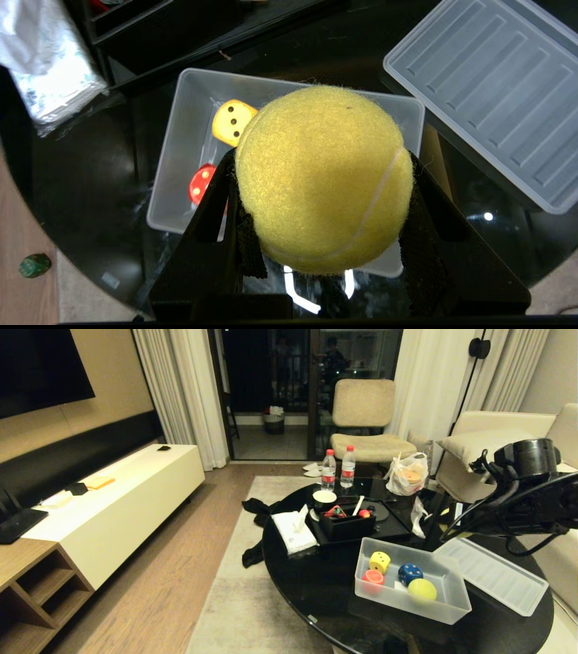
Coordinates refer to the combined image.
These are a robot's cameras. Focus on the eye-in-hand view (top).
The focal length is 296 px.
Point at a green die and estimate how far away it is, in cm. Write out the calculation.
Location: (34, 265)
Endpoints: (30, 254), (38, 276)
Size in the image = sqrt((38 - 30)^2 + (276 - 254)^2) = 23 px
Physical size ≈ 6.8 cm
Distance from the camera = focal length * physical size / size in the image = 296 * 6.8 / 23 = 87.5 cm
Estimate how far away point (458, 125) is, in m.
0.361
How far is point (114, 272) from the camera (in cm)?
39.1
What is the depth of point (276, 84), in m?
0.331
